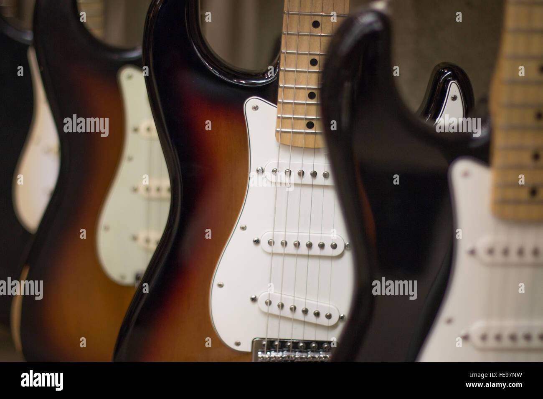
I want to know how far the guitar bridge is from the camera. About 21.6 inches.
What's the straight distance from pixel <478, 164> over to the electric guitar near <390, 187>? About 2.5 inches.
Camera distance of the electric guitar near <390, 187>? About 18.3 inches.
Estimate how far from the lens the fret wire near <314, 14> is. About 21.9 inches.
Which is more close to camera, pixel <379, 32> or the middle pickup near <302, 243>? Pixel <379, 32>.
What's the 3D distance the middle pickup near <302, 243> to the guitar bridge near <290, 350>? About 3.4 inches.
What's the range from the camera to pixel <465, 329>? About 18.6 inches.
